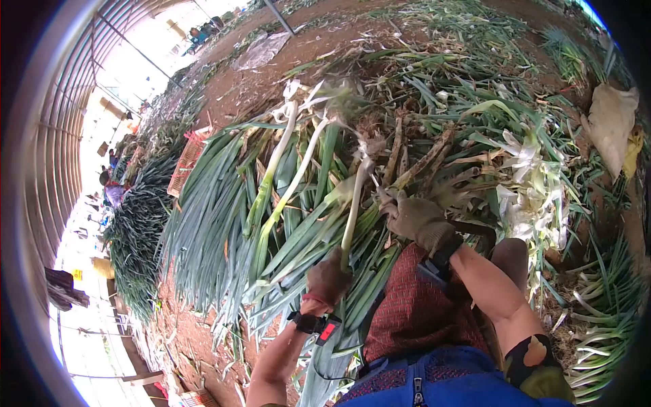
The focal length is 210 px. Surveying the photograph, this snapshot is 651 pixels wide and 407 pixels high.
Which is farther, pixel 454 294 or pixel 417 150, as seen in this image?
pixel 417 150

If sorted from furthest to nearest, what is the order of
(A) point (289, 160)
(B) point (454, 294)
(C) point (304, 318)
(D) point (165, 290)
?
(D) point (165, 290) → (A) point (289, 160) → (B) point (454, 294) → (C) point (304, 318)

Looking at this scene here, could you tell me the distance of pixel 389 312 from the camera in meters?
0.384

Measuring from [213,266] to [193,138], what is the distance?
3.846 ft

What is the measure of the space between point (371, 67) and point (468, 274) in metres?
1.471

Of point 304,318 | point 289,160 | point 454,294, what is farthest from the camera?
point 289,160

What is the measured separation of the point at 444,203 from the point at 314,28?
8.182 ft

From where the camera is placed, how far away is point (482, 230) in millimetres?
532

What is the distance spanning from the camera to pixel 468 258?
285 mm

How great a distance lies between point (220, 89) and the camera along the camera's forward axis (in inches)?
82.50

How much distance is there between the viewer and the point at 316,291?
37.7 centimetres

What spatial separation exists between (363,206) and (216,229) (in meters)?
0.476

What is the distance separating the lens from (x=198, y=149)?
128.7 centimetres

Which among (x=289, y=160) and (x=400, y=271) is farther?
(x=289, y=160)

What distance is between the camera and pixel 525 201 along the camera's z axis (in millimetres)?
463

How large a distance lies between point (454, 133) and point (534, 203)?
0.345m

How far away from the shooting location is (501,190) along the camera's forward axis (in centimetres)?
45.4

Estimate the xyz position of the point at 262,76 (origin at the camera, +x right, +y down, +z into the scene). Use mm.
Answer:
(-816, -1387, 1761)

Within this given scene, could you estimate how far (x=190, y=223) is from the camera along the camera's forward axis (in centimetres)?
65.6

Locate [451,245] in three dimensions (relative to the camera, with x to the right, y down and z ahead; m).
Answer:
(0.182, 0.059, 0.304)

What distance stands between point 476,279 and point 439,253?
3.18 inches

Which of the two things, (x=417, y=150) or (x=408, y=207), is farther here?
(x=417, y=150)

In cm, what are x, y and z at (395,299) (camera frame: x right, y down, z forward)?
(11.1, 18.2, 38.6)
